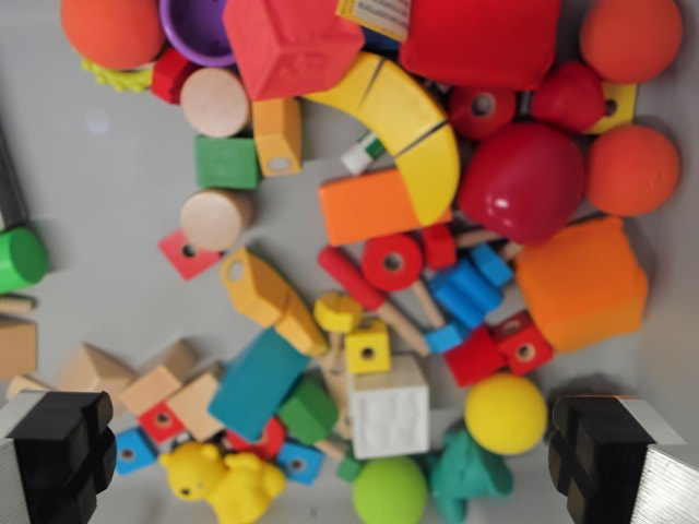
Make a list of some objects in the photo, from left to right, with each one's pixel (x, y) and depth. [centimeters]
orange ball: [110, 34]; 32.5 cm
red soft block: [158, 423]; 46.5 cm
red soft block: [170, 71]; 35.4 cm
red soft block: [189, 263]; 42.5 cm
purple plastic cup: [196, 28]; 36.5 cm
green wooden block: [232, 163]; 37.7 cm
yellow toy bear: [240, 488]; 45.3 cm
red soft block: [273, 438]; 46.1 cm
red soft block: [283, 48]; 29.5 cm
green wooden block: [309, 415]; 42.9 cm
orange soft block: [377, 204]; 39.6 cm
green ball: [389, 490]; 44.2 cm
white textured block: [390, 411]; 41.0 cm
red soft block: [473, 361]; 42.6 cm
red soft block: [480, 43]; 32.8 cm
yellow ball: [506, 414]; 41.1 cm
red soft block: [524, 348]; 43.2 cm
orange soft block: [585, 285]; 39.6 cm
orange ball: [626, 42]; 35.1 cm
orange ball: [634, 169]; 36.4 cm

